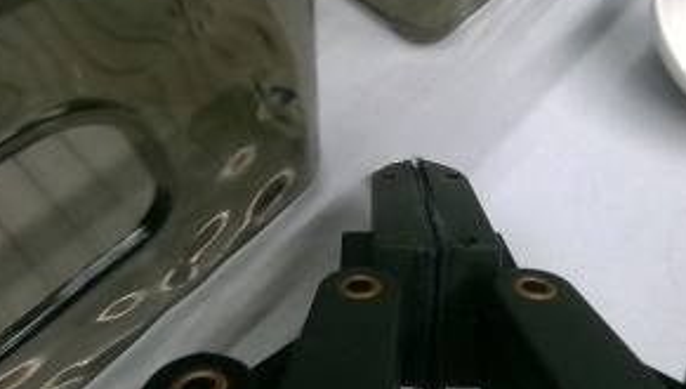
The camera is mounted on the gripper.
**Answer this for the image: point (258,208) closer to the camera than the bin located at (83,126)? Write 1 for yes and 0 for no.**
0

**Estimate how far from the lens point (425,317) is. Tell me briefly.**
Approximately 75 mm.

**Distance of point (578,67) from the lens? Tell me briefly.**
Depth: 134 mm.

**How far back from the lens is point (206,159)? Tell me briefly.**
Looks like 80 mm.

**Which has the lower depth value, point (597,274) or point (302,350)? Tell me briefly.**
Point (302,350).

